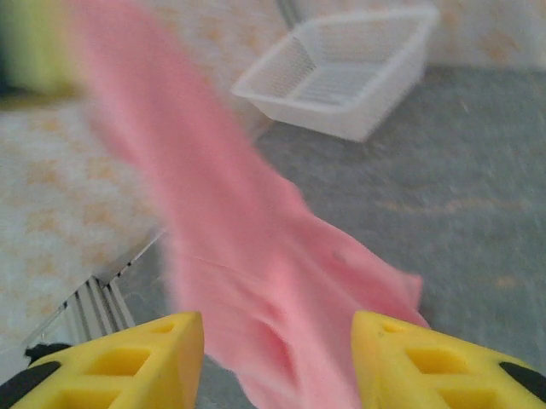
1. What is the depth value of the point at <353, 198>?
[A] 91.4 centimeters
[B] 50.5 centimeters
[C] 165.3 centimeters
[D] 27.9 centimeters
B
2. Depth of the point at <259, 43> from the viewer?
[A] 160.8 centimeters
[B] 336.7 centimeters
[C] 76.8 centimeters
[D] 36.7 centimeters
C
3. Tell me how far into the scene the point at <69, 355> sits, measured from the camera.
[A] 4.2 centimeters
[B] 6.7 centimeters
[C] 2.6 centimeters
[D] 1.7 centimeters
B
